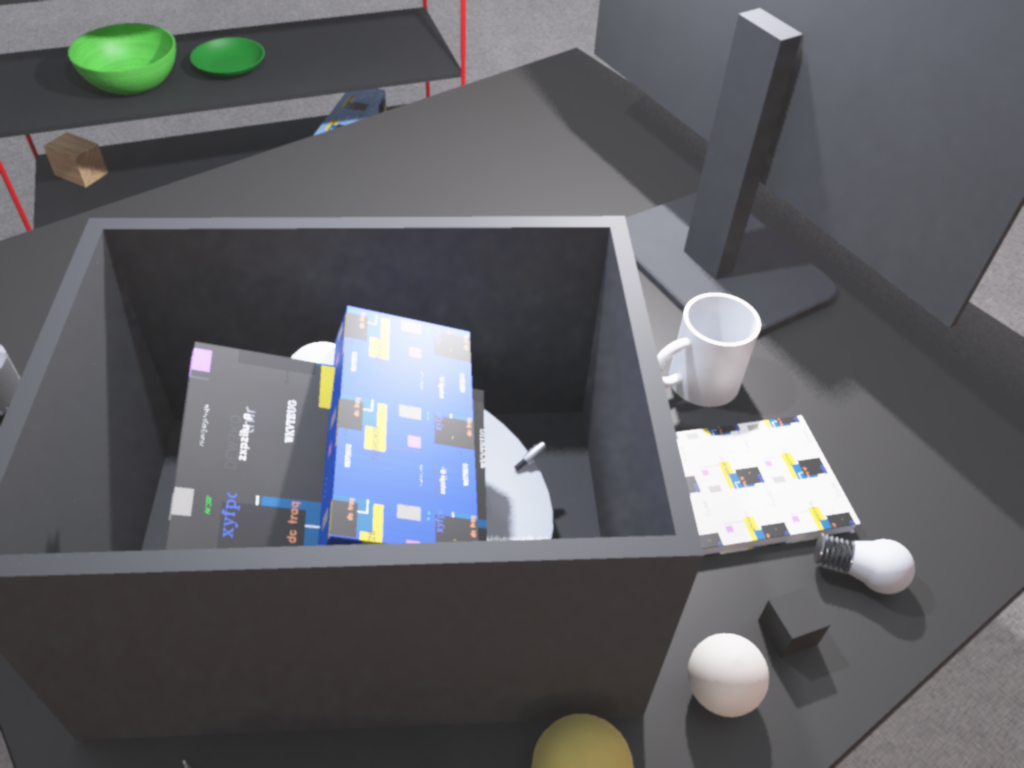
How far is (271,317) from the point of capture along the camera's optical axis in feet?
2.364

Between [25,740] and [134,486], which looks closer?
[25,740]

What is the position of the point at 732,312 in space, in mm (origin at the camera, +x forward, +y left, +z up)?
(840, -209, 68)

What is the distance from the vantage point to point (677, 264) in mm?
973

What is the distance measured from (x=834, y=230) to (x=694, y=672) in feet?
1.413

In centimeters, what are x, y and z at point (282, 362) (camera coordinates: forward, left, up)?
(59.4, 15.4, 1.4)

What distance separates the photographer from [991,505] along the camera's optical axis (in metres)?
0.782

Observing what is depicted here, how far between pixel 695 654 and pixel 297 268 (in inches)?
16.27

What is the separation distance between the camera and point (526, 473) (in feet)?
2.365

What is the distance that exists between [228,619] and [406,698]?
152mm

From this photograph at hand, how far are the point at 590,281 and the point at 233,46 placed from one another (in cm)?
102.1

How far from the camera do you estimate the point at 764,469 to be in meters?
0.781

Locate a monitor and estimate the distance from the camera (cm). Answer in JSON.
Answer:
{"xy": [830, 140], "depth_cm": 78.5}

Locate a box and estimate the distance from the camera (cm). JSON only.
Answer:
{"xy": [399, 435], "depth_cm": 55.7}

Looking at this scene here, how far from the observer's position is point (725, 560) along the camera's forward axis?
28.89 inches

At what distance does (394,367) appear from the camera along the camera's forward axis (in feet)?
1.935

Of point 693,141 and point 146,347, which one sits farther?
point 693,141

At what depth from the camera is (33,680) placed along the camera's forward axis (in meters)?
0.545
